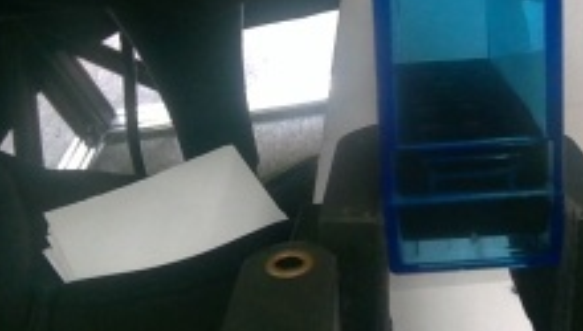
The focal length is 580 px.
Find which of point <205, 35> and point <374, 213> lies farther from the camera.
Point <205, 35>.
Camera-to-point <332, 197> range? Roughly is fine.
86 millimetres.
Between point <374, 213> and point <571, 263>, how far is it? Roughly is fine.
28 millimetres.
